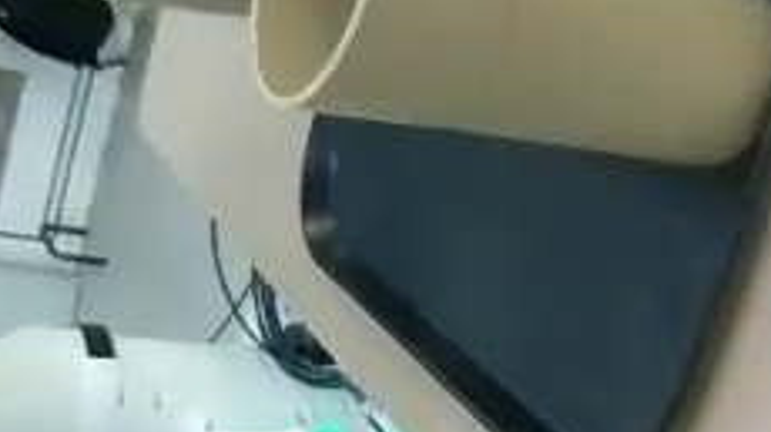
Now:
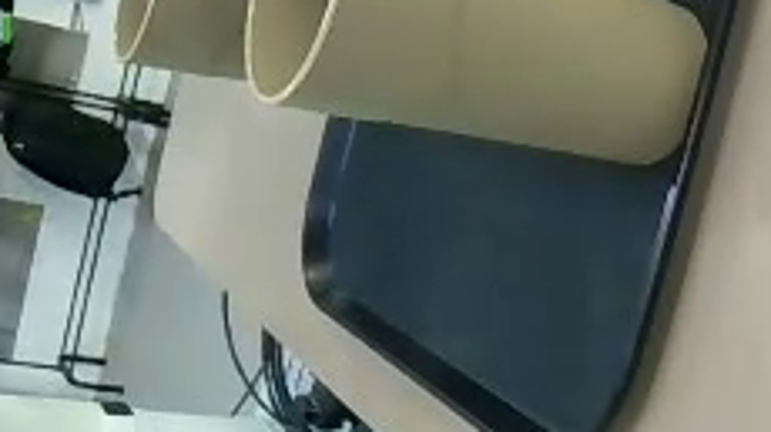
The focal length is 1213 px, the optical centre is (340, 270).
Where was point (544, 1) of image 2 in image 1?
out of view
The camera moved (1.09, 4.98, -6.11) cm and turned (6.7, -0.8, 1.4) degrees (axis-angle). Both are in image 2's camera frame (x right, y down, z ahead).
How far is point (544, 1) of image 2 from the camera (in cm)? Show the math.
Same point in image 1: out of view, so can't triangulate
Depth by eye ≈ 40.3 cm
